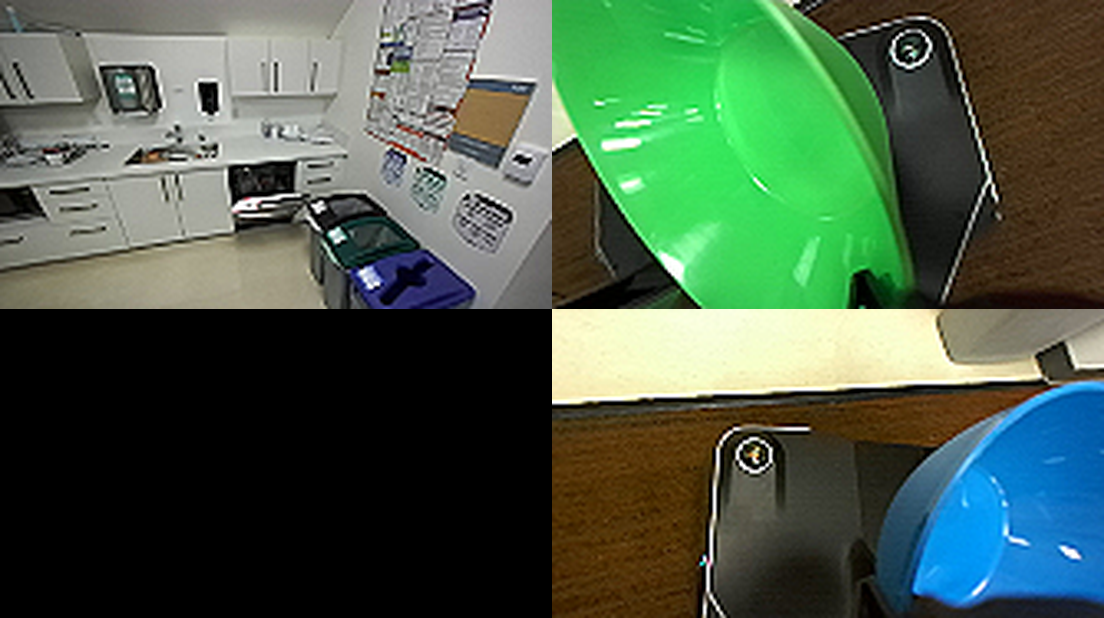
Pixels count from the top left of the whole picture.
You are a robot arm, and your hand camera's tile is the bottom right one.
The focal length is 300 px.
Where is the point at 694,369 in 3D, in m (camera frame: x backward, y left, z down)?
(-0.813, 0.362, -0.256)

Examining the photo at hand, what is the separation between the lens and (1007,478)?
17.1 centimetres

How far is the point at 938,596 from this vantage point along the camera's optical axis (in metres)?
0.160

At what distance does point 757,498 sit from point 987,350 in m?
0.911

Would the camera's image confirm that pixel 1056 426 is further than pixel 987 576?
No

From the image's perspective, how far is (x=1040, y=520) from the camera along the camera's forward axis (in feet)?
0.570

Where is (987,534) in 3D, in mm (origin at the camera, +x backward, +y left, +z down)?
(-175, -94, 42)

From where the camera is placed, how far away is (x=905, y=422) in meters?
0.823

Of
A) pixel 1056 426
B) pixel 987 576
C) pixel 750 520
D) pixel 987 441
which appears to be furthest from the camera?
pixel 750 520

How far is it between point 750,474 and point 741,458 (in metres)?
0.031

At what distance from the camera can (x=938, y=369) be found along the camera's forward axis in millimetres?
962

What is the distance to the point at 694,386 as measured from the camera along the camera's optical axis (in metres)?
0.808

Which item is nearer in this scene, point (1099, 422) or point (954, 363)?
point (1099, 422)

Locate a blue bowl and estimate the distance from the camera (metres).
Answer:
(1014,507), 0.180 metres

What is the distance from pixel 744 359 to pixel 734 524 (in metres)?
0.420

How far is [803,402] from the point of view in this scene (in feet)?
2.703

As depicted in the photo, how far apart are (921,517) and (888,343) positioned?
929 millimetres

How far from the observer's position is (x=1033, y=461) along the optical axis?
0.526ft
